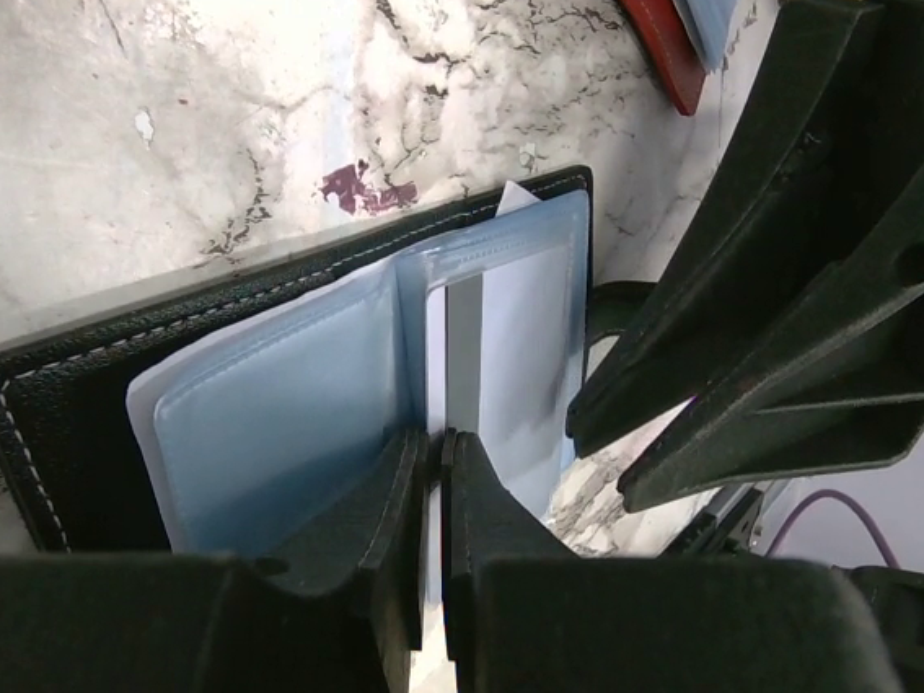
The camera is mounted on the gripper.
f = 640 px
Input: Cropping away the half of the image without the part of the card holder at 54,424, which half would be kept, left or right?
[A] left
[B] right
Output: A
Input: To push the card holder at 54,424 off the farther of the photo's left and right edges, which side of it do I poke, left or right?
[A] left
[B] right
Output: A
